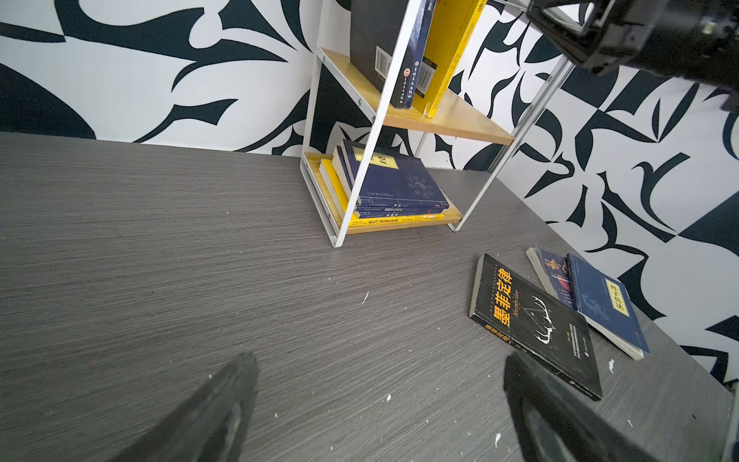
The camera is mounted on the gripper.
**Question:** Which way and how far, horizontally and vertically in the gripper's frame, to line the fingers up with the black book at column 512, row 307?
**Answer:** Move 23.1 centimeters to the right and 23.3 centimeters down.

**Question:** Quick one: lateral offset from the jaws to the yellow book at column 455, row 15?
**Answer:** 9.2 centimeters to the right, roughly.

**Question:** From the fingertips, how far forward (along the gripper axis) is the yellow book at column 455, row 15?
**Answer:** The yellow book at column 455, row 15: 30.2 centimeters.

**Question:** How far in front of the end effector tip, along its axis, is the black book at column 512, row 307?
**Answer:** 26.8 centimeters.

